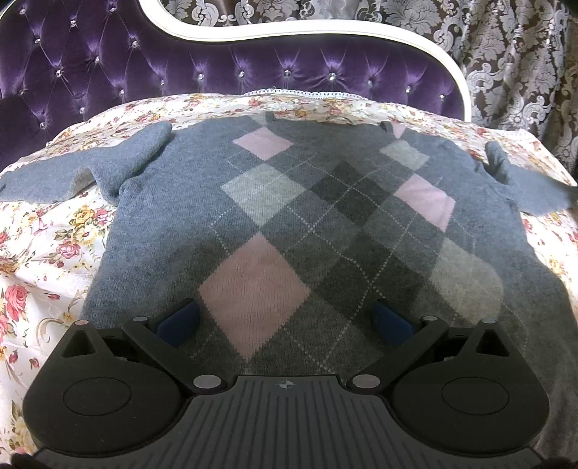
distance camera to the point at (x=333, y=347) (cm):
11.1
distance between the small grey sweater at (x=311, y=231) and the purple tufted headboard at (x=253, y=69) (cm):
46.6
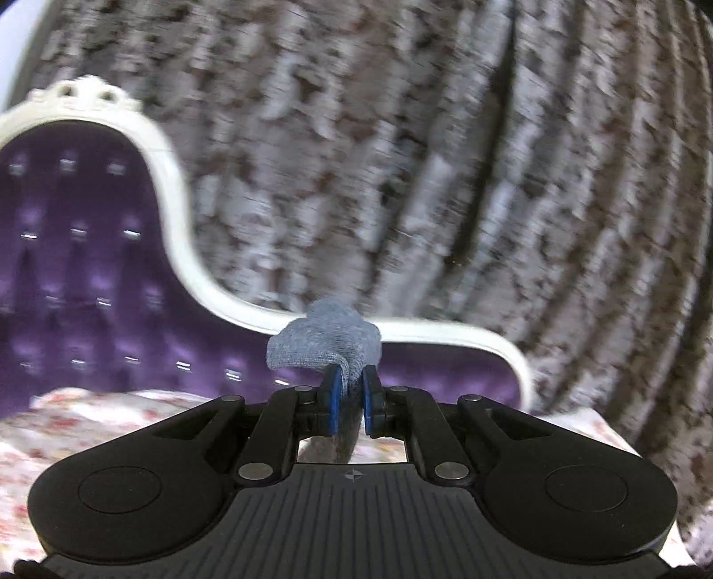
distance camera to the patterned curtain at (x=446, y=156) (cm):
47.9
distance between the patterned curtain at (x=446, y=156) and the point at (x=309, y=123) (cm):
22.8
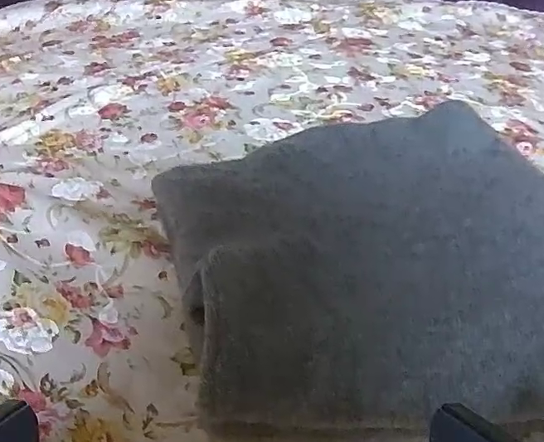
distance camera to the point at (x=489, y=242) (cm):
25.9
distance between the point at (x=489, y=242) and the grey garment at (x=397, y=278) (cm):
5.3
